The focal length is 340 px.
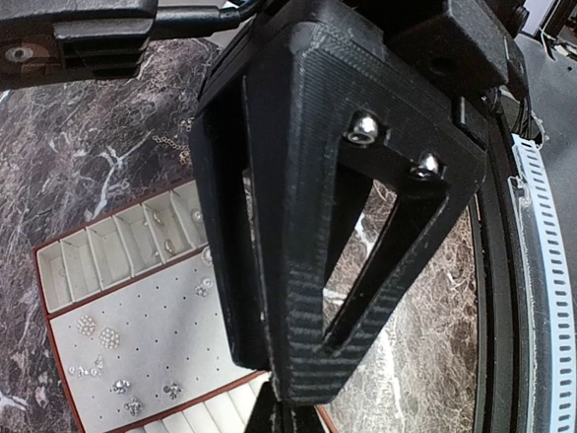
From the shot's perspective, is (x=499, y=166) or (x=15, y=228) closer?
(x=15, y=228)

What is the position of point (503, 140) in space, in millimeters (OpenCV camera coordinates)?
(256, -89, 339)

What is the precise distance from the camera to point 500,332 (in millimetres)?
234

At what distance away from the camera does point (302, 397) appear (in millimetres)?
75

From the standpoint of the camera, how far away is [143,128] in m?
0.302

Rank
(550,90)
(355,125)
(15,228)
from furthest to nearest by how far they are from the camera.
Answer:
(550,90) → (15,228) → (355,125)

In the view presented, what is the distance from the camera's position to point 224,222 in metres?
0.093

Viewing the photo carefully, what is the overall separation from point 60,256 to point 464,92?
269mm

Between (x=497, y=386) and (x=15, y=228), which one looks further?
(x=15, y=228)

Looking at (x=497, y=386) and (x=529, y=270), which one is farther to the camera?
(x=529, y=270)

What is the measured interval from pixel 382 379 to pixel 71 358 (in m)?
0.217

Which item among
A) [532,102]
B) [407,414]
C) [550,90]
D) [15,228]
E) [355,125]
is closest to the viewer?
[355,125]

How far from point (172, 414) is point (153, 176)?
0.638 ft

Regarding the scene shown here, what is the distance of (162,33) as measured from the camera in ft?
0.230

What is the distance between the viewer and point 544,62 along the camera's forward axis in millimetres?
450

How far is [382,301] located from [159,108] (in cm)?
31.0

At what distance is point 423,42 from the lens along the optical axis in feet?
0.202

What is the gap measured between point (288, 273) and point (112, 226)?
21.6cm

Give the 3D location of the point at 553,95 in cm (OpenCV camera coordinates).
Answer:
(43.0, -19.3, 40.4)

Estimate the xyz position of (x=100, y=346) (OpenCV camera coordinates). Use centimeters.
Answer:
(-12.4, 8.7, 18.9)

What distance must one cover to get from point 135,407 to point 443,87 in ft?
0.737

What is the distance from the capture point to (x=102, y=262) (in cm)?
21.9

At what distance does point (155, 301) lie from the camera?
0.680 ft
